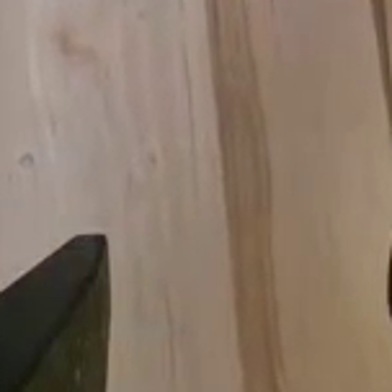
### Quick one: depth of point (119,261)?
The camera is 19.3cm from point (119,261).

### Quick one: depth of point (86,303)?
The camera is 8.8cm from point (86,303).

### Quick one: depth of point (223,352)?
The camera is 19.4cm from point (223,352).

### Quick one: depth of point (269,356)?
The camera is 19.6cm from point (269,356).

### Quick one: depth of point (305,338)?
The camera is 19.8cm from point (305,338).

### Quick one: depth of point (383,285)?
The camera is 20.3cm from point (383,285).

